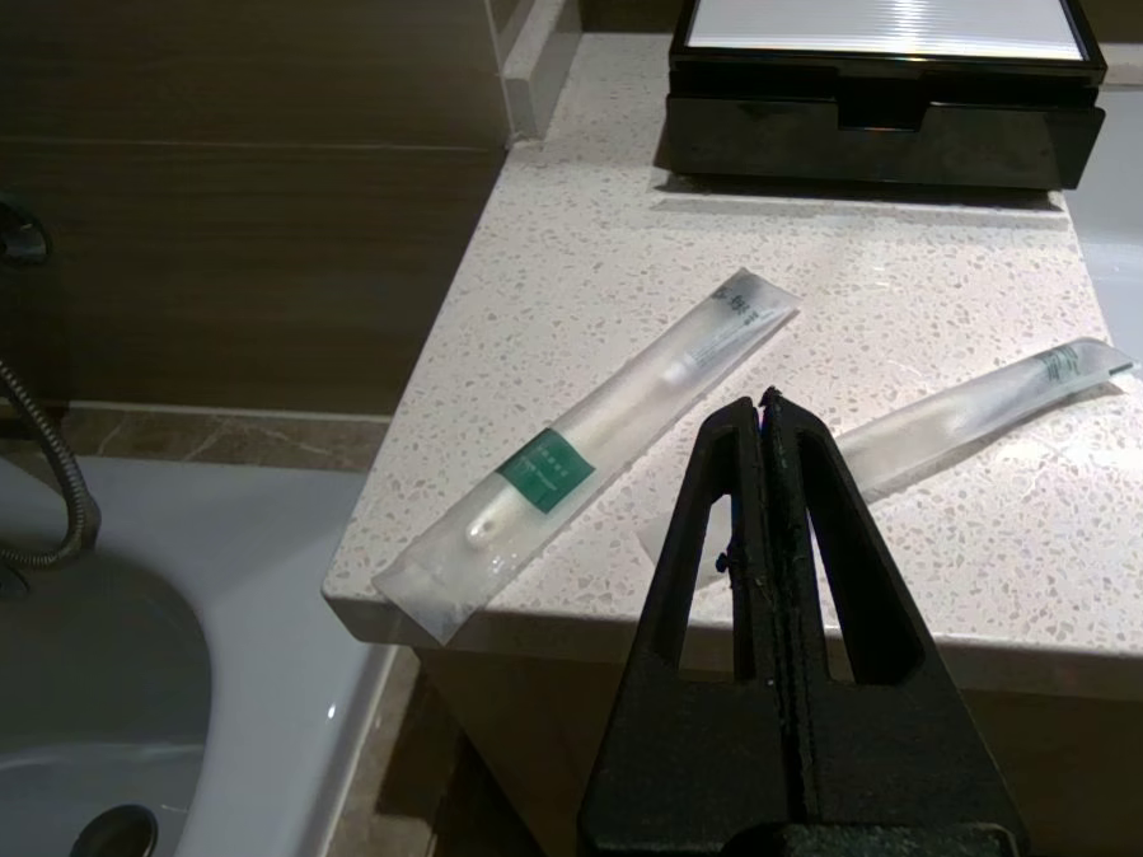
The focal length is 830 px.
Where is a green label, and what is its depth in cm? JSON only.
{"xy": [547, 468], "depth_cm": 31.7}
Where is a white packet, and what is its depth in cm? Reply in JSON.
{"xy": [451, 570], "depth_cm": 30.2}
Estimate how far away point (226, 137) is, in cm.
50.0
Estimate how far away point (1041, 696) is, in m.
0.31
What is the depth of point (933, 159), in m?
0.42
